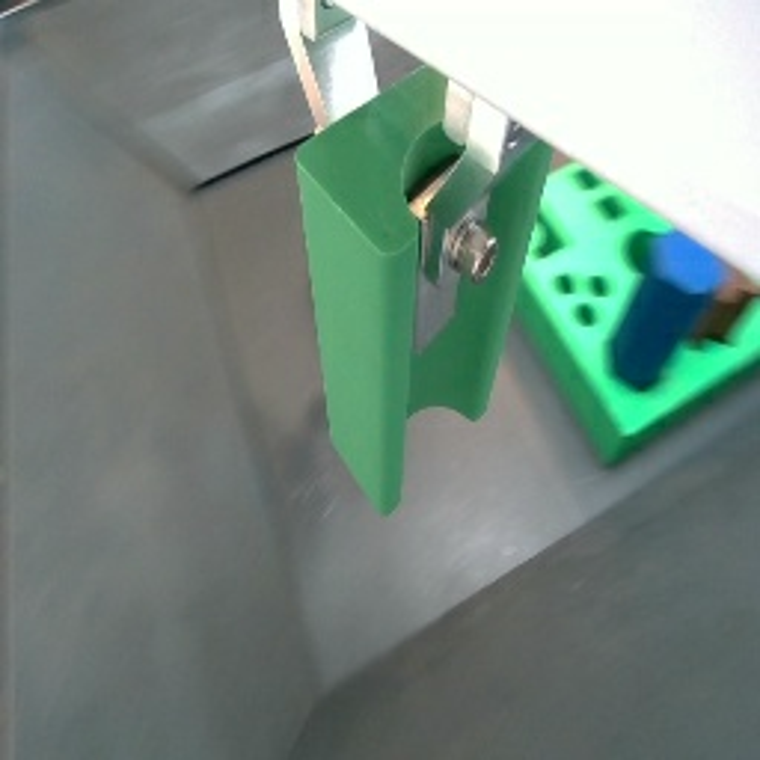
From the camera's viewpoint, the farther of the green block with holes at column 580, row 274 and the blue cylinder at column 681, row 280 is the green block with holes.
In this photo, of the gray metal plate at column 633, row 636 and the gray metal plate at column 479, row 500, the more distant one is the gray metal plate at column 479, row 500.
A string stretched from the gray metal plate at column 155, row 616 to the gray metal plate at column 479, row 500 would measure 274 mm.
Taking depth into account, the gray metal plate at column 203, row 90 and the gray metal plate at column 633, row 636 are 650 mm apart.
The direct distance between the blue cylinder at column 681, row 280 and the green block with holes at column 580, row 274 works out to 137 mm.
